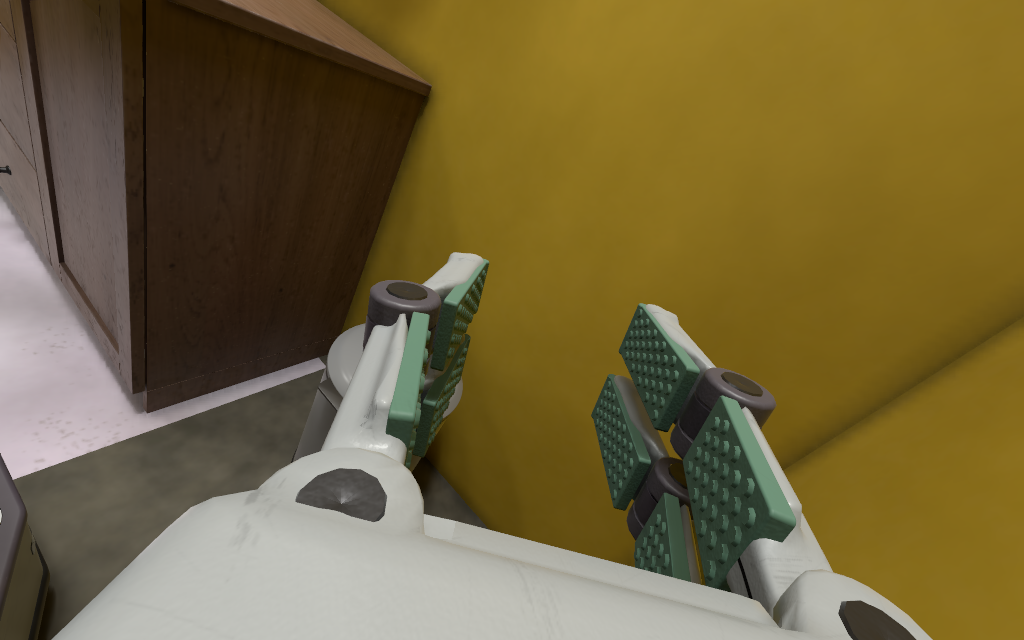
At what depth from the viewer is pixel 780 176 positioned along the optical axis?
0.493 metres

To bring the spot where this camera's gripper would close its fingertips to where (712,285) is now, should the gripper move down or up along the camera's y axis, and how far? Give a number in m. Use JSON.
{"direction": "up", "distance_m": 0.066}

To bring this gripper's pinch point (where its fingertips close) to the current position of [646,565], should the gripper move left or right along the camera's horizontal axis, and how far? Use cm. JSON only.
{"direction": "right", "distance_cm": 2.1}

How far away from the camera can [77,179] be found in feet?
2.035

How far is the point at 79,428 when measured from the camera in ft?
2.290

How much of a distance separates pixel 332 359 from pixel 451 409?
21.9 centimetres

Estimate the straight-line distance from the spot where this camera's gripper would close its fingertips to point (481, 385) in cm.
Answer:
73.3

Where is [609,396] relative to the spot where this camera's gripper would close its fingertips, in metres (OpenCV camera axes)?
(0.025, 0.013, 0.010)

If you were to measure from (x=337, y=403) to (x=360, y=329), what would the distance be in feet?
0.530

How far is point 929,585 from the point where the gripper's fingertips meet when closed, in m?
0.399

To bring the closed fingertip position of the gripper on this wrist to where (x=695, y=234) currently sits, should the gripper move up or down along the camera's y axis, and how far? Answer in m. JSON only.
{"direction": "up", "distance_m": 0.141}

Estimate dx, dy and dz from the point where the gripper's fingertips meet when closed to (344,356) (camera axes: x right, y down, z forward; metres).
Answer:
(-0.292, 0.047, 0.511)

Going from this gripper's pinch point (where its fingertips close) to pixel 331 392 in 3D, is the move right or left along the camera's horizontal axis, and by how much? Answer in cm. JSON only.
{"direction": "left", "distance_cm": 29.4}

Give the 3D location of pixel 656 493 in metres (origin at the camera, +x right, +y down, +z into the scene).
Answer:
(0.038, 0.045, 0.099)

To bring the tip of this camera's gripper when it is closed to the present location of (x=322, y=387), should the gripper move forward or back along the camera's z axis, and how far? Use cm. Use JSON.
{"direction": "forward", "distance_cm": 46.7}

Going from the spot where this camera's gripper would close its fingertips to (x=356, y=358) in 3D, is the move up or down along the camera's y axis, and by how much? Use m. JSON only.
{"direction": "down", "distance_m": 0.050}

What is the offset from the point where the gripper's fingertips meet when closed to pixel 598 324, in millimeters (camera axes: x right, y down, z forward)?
(142, -7, 541)

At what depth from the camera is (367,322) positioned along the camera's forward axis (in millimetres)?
85

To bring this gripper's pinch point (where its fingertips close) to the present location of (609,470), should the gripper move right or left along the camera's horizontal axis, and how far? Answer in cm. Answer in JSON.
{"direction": "right", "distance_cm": 2.0}

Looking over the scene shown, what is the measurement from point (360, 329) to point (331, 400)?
0.159 m
